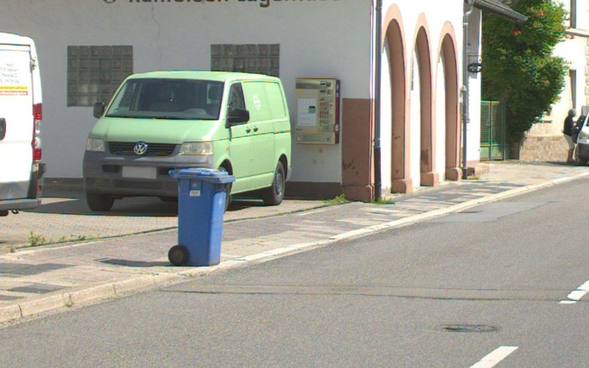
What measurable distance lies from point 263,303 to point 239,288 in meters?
1.43

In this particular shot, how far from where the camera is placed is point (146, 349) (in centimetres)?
1305

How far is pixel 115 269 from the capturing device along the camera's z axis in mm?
18265

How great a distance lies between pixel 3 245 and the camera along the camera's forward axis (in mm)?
21611

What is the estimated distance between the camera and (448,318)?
49.3 feet

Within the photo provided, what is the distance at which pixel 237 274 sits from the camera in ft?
63.8

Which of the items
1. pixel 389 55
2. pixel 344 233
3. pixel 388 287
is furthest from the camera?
pixel 389 55

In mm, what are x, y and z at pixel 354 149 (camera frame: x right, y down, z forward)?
(954, -537, 32606)

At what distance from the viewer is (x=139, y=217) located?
1050 inches

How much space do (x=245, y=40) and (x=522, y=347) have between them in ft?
67.1

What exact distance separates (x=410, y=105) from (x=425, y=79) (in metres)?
0.54

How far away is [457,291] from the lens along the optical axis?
17.3 meters

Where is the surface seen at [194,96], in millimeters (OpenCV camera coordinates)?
(-1508, -1316, 30884)

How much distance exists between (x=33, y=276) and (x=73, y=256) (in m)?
2.39

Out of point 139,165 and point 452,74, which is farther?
point 452,74

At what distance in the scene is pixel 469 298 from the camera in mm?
16664

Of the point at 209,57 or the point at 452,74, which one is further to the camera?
the point at 452,74

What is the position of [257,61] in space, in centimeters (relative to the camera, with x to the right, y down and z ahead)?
(-60, -199, 3349)

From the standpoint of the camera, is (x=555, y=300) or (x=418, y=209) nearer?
(x=555, y=300)

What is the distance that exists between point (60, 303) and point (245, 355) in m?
3.04

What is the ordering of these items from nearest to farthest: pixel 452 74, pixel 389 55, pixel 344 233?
pixel 344 233 < pixel 389 55 < pixel 452 74

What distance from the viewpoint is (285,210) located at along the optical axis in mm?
29323

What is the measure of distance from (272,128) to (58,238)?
703cm
